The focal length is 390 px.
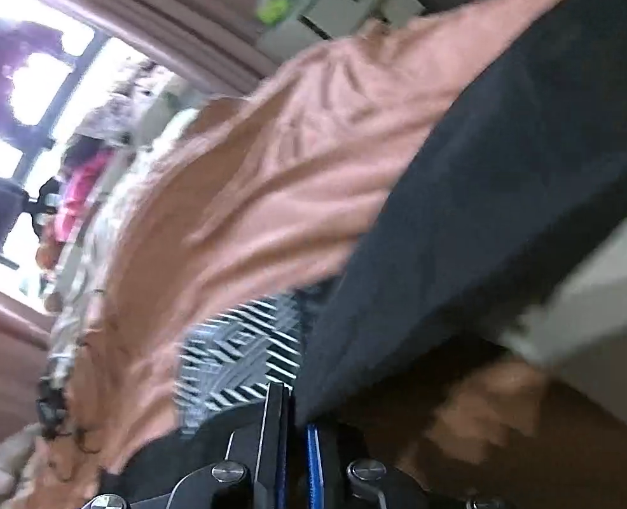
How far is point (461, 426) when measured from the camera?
149 millimetres

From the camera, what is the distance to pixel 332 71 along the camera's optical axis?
47.6cm

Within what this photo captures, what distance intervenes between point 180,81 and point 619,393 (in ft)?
5.256

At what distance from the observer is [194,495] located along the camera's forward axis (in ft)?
0.204

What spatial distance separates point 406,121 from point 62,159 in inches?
62.51

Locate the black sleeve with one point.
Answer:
(508, 188)

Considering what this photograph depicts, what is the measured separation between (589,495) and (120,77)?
1.832m

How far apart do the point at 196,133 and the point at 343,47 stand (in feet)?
1.238

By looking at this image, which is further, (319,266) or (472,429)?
(319,266)

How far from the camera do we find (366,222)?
0.866 feet

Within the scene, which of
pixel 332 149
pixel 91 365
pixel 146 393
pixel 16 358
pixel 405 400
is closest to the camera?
pixel 405 400

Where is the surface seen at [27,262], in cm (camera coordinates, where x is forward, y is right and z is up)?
(172.9, -155.4, -0.7)

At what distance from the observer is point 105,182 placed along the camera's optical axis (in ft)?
4.370

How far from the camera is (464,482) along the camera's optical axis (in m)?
0.134

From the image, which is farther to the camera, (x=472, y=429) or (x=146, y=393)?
(x=146, y=393)

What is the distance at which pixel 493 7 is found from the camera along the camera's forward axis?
0.287 metres

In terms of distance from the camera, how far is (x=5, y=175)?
5.275ft

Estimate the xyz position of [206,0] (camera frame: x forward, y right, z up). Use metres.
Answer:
(1.205, -0.378, 0.966)
